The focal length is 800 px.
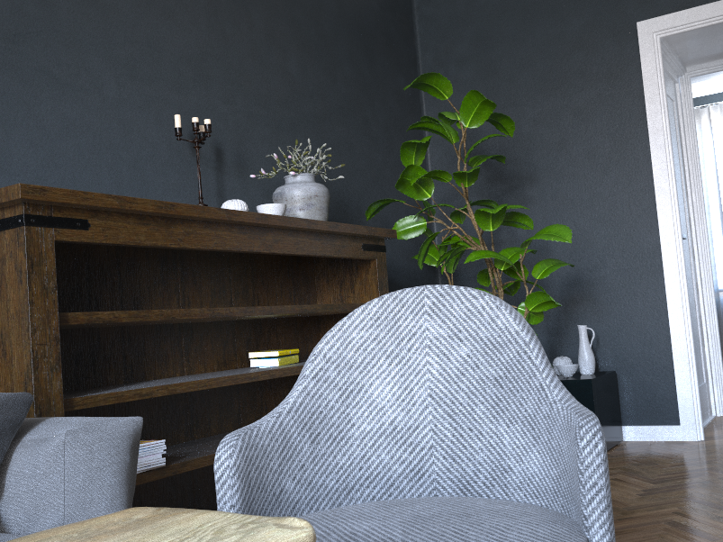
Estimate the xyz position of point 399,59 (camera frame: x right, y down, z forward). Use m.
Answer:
(0.23, -1.29, 4.88)

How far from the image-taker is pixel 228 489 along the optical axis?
1.34m

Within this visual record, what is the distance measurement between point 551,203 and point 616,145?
0.48 m

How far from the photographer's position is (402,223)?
3.89 metres

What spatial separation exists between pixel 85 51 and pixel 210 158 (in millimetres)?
672

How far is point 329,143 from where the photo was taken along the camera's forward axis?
13.5 ft

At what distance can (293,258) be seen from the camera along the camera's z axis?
367cm

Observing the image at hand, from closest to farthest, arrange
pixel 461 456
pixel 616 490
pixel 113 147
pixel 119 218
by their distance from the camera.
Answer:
pixel 461 456
pixel 119 218
pixel 113 147
pixel 616 490

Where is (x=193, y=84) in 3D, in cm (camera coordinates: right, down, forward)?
(-69, -77, 329)

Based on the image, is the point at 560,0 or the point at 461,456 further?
the point at 560,0

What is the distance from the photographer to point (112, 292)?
2.77 metres

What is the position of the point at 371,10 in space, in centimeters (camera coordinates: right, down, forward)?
(6, -152, 465)

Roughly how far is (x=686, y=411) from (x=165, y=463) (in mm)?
2911

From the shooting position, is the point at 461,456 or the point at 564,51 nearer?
the point at 461,456

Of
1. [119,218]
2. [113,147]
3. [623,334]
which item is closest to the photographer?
[119,218]

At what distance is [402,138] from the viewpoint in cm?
480

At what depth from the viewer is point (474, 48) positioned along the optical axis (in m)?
4.90

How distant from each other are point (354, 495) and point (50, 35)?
78.8 inches

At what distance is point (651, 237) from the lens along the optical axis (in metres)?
4.32

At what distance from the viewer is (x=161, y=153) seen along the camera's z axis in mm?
3098

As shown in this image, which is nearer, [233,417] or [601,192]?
[233,417]

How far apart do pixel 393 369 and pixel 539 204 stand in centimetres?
330

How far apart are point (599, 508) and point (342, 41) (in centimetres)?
357
